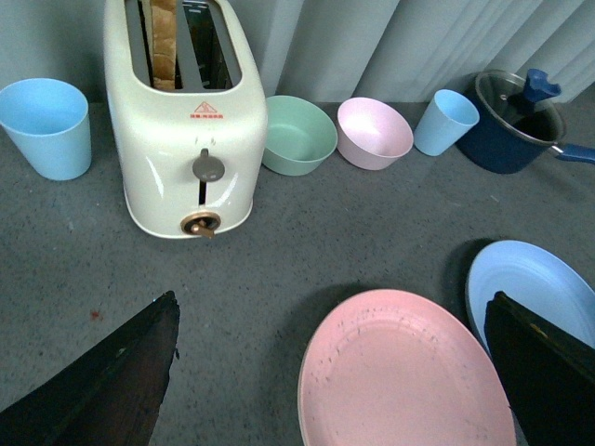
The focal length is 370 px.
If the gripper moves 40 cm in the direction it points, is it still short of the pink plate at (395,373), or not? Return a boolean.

False

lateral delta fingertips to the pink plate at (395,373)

Right 9.5 cm

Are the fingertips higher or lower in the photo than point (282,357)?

Higher

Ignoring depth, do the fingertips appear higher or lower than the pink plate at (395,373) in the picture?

Higher

